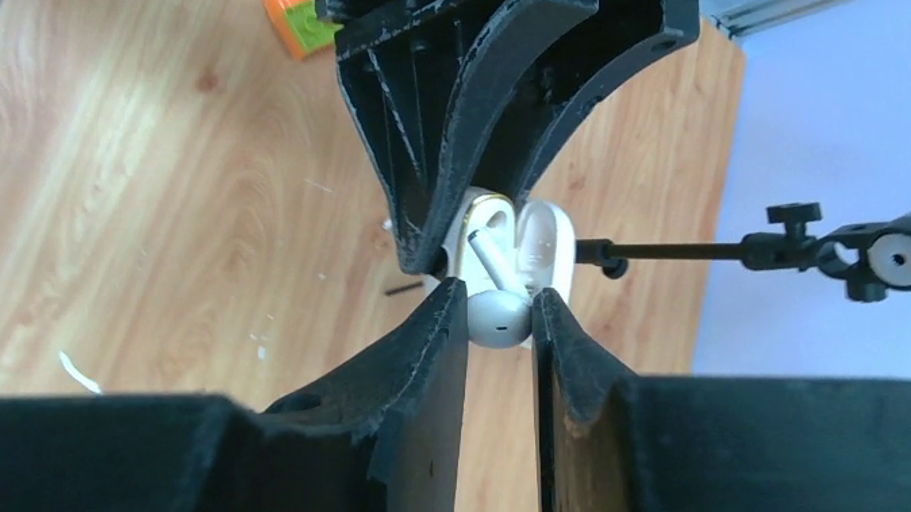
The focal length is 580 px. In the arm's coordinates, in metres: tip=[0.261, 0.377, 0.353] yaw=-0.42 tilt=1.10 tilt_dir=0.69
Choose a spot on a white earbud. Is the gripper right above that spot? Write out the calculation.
White earbud: pixel (498, 305)
Where the gripper would land: (499, 297)
Offset right in the image ~ -0.005 m
Offset up in the image ~ -0.001 m
Image right, in the arm's axes = (cos(yaw), sin(yaw)) = (cos(-0.42), sin(-0.42)) = (0.913, -0.408)
Image up, in the arm's axes = (-sin(yaw), cos(yaw)) = (0.408, 0.913)
Move = offset right * image right + offset up * image up = -0.005 * (0.913, -0.408) + (-0.001) * (0.408, 0.913) = (-0.005, 0.001) m
New position = tip + move = (0.261, 0.377) + (-0.005, 0.001) = (0.256, 0.378) m
Length of the move = sqrt((-0.005)**2 + 0.001**2) = 0.005 m
Lined up (within 0.02 m)? 0.005 < 0.02, so yes
